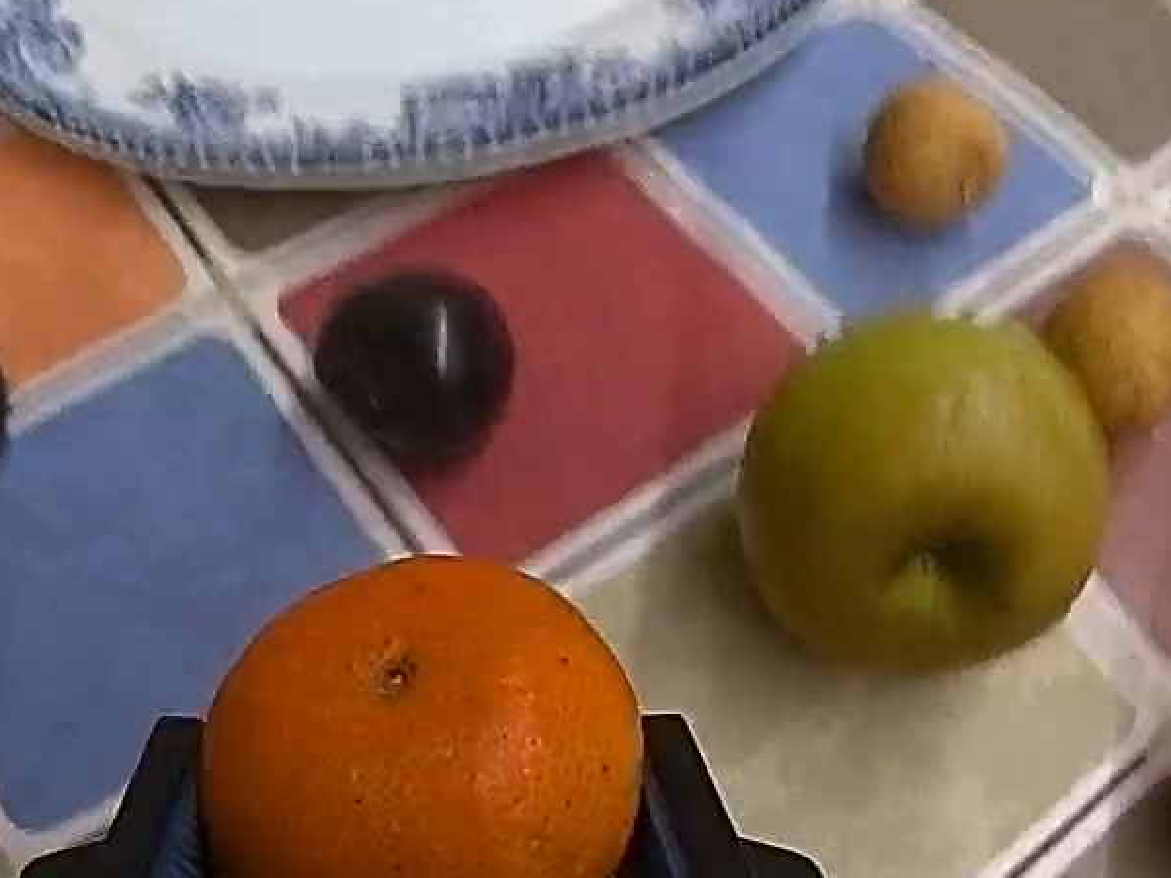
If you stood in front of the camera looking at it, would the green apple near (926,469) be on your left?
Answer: Yes
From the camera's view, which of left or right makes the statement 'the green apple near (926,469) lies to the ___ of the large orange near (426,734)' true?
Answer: Right
